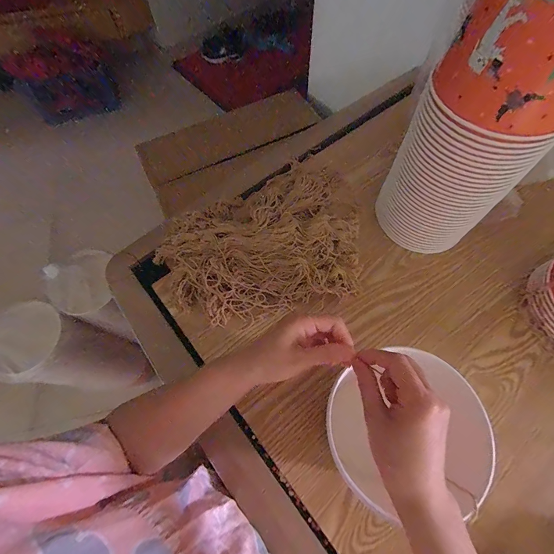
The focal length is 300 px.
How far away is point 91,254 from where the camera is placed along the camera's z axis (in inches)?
25.45

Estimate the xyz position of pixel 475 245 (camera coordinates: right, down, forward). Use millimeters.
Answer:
(353, -57, 542)

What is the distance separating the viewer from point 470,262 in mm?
528

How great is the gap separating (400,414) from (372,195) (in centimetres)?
44.2

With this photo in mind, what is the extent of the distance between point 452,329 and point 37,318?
805 mm

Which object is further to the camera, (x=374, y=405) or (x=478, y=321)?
(x=478, y=321)

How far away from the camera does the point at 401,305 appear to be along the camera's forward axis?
19.67 inches

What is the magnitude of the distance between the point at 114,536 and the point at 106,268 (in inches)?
21.67

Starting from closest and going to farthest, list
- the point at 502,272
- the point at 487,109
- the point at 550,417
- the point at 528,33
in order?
the point at 528,33 < the point at 487,109 < the point at 550,417 < the point at 502,272

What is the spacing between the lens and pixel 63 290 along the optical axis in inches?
25.69

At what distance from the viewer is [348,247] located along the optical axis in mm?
523

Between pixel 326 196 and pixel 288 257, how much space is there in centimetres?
16.4

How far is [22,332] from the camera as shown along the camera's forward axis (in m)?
0.642

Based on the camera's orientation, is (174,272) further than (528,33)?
Yes

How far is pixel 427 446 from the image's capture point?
0.770 feet

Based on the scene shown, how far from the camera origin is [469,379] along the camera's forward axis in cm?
45.4

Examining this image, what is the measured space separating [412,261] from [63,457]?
21.02 inches

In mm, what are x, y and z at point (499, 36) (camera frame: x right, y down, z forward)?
(200, -215, 273)

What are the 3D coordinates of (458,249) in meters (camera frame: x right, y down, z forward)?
(0.320, -0.049, 0.540)

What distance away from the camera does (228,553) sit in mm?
336

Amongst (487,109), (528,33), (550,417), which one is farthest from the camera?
(550,417)

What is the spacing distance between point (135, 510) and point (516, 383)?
51.4cm
